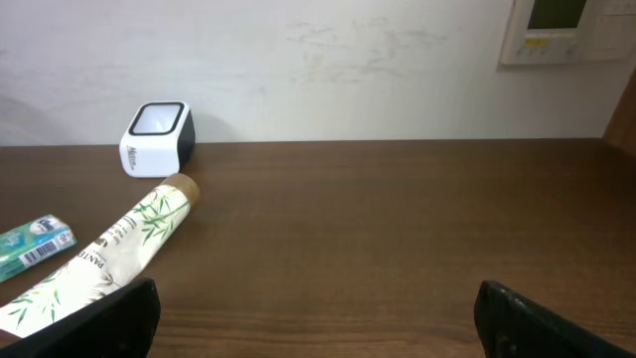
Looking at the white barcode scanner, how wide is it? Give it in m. My estimate is 0.115 m.
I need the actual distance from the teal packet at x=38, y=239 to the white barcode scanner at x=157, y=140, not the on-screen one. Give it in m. 0.200 m
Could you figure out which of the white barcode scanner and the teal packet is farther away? The white barcode scanner, it's more distant.
